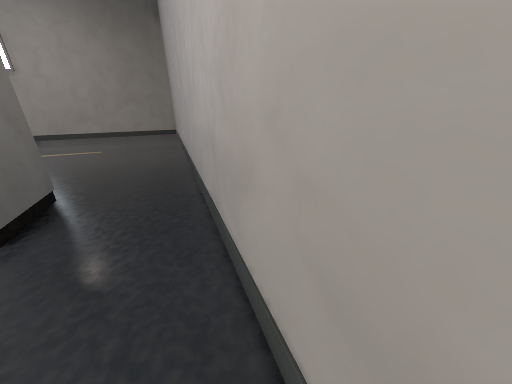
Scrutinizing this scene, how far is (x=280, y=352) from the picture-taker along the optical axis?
1.792 feet

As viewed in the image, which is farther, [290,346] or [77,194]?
[77,194]

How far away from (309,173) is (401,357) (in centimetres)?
24.5

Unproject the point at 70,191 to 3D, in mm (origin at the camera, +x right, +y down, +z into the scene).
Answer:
(-1647, -4, 1837)

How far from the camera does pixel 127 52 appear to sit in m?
4.843

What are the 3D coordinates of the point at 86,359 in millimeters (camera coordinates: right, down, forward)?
(-496, 490, 605)

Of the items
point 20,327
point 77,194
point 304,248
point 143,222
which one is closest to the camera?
point 304,248

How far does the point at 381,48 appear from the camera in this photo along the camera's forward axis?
194 millimetres

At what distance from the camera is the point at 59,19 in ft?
13.997

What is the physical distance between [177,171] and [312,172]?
2.299m

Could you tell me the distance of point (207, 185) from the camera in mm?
1480

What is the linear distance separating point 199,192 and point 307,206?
1551 millimetres

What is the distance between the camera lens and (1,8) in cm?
394.2

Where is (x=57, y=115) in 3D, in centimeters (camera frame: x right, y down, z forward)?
(-457.3, -176.2, 476.6)

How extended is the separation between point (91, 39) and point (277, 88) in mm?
6375

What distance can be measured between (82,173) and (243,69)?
2662 millimetres

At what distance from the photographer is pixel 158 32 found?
16.166 feet

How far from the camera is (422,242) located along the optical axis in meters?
0.187

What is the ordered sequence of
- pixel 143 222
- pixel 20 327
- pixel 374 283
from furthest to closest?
pixel 143 222
pixel 20 327
pixel 374 283

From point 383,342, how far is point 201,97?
1240 mm

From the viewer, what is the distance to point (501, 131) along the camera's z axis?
0.132 meters

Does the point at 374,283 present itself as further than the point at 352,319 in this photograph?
No

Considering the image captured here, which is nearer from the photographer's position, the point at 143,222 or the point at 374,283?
the point at 374,283
